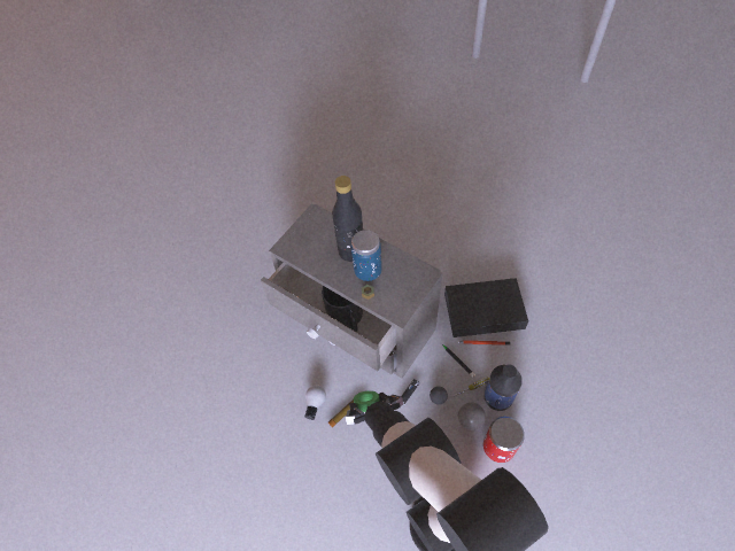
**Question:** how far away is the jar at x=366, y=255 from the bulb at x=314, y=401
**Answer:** Best guess: 1.3 feet.

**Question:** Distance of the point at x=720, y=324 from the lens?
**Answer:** That's 4.7 feet.

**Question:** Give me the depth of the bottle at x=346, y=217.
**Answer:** I'd estimate 3.7 feet.

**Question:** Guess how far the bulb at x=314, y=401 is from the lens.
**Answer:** Around 4.4 feet.

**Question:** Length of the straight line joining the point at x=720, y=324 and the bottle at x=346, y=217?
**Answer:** It's about 3.3 feet.

